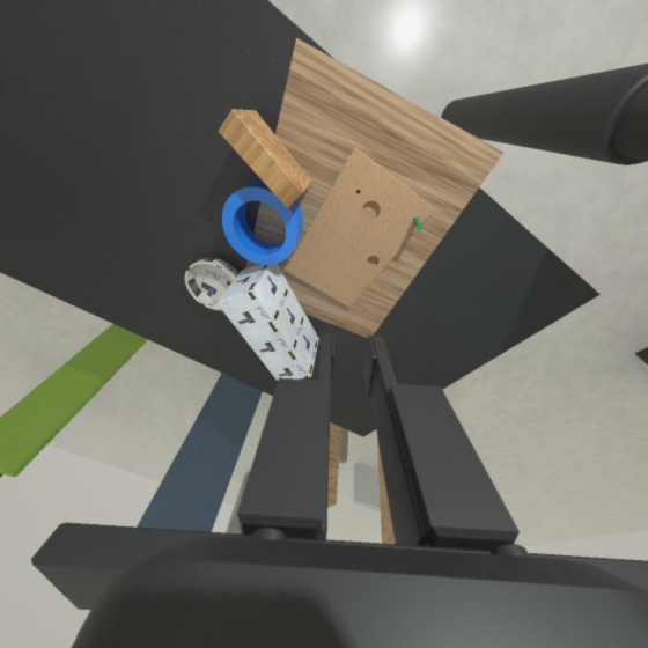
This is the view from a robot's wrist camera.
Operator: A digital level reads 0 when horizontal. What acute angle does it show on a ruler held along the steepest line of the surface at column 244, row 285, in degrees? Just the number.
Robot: 90
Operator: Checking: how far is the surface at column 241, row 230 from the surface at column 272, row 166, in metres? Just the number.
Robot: 0.126
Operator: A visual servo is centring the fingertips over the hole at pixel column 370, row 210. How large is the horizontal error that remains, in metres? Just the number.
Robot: 0.028
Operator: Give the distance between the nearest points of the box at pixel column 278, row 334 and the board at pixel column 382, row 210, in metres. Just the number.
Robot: 0.011
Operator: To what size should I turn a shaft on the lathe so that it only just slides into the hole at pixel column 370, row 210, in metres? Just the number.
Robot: 0.026
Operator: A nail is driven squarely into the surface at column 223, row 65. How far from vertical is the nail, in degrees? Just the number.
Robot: 0
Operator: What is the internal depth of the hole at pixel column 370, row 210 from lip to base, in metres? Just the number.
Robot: 0.008
